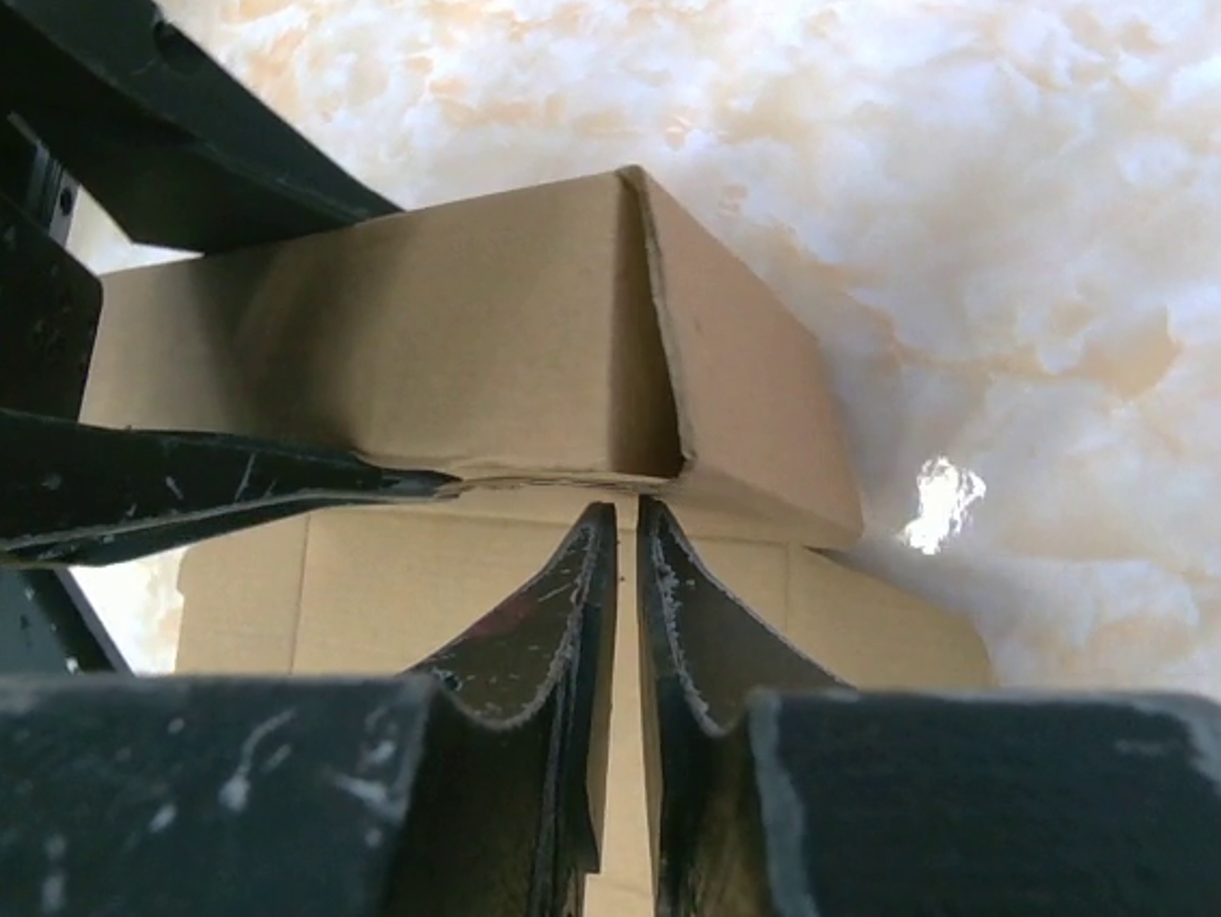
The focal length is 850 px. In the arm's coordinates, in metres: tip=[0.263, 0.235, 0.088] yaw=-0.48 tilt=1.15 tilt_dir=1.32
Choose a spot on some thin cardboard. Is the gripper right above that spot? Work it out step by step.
Thin cardboard: at (555, 333)
Where the gripper would land: (752, 543)
Gap right in the picture ~ -0.002 m
Gap up in the picture ~ 0.028 m
Picture right, in the arm's axes = (cos(yaw), sin(yaw)) = (cos(-0.48), sin(-0.48)) = (0.887, -0.462)
Picture up, in the arm's axes = (-sin(yaw), cos(yaw)) = (0.462, 0.887)
Move = gap right * picture right + gap up * picture up = -0.002 * (0.887, -0.462) + 0.028 * (0.462, 0.887) = (0.011, 0.026) m
New position = tip + move = (0.263, 0.235) + (0.011, 0.026) = (0.274, 0.261) m
Length of the move = sqrt(0.011**2 + 0.026**2) = 0.028 m
Lined up (within 0.02 m)? 0.028 >= 0.02, so no
